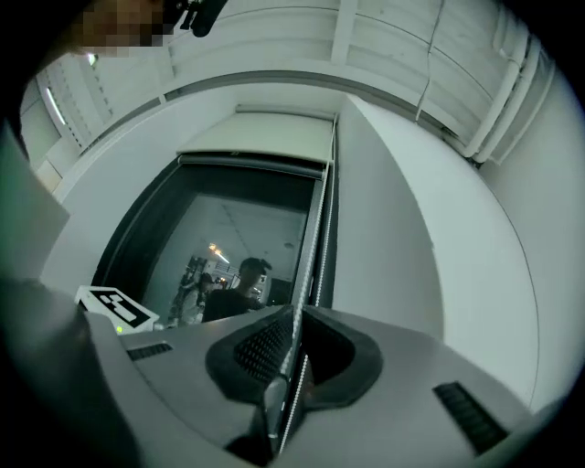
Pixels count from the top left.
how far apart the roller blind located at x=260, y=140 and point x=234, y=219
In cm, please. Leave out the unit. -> 41.1
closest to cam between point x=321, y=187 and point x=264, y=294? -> point x=264, y=294
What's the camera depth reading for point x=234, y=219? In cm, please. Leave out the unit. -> 39.2
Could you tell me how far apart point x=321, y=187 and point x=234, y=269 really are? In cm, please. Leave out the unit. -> 39.1
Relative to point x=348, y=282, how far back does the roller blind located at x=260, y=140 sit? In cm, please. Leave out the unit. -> 32.7
